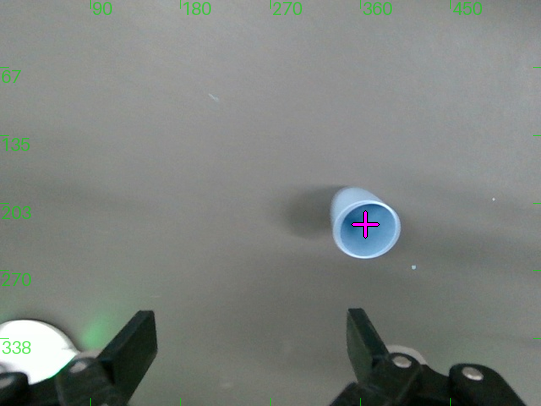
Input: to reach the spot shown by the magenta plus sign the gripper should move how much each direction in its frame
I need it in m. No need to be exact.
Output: right: 0.14 m; up: 0.01 m; forward: 0.31 m
